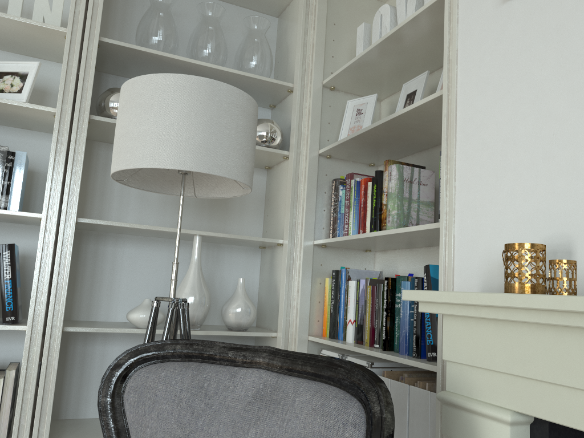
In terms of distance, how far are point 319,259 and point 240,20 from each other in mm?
1347

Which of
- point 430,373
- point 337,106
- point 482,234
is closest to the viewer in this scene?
point 482,234

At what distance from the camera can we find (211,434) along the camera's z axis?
1148 mm

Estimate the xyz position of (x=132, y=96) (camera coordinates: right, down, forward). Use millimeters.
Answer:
(-451, -345, 1427)

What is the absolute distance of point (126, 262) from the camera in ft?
7.51

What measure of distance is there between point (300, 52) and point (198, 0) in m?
0.66

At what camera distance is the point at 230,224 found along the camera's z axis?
8.24 feet

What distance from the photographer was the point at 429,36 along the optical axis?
1.84 metres

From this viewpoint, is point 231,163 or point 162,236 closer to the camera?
point 231,163

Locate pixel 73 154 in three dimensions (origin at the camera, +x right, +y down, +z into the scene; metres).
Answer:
(-0.82, -0.24, 1.89)

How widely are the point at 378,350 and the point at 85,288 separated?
130 centimetres

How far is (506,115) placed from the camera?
1230 mm

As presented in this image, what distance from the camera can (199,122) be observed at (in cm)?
139

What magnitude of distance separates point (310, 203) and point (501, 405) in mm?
1377

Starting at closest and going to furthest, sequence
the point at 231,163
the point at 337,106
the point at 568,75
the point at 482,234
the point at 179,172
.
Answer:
the point at 568,75 → the point at 482,234 → the point at 231,163 → the point at 179,172 → the point at 337,106

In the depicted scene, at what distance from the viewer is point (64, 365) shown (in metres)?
2.14

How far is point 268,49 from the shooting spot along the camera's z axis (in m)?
2.47

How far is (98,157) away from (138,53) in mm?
509

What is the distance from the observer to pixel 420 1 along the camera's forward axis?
185 centimetres

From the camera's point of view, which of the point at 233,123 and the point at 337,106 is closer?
the point at 233,123

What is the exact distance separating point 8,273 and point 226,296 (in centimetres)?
97

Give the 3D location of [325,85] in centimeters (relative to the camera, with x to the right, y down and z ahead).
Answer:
(15, -61, 232)
